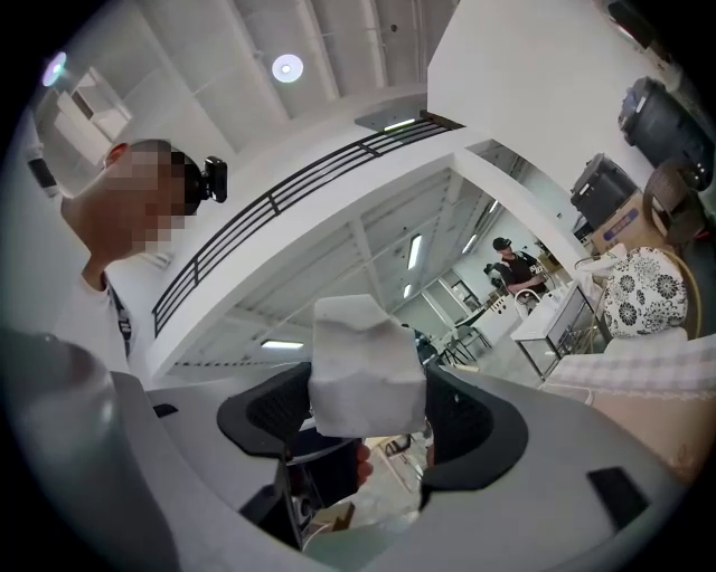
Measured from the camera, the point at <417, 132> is 6.7 feet away.
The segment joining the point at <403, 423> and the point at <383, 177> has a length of 6.0 feet.
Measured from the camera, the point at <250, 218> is 6.1 feet away.
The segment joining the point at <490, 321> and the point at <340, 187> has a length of 13.5 feet.
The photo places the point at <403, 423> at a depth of 0.3 feet.
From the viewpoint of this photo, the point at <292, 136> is 8.3 feet away.
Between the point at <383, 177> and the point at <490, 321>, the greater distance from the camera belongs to the point at <490, 321>.
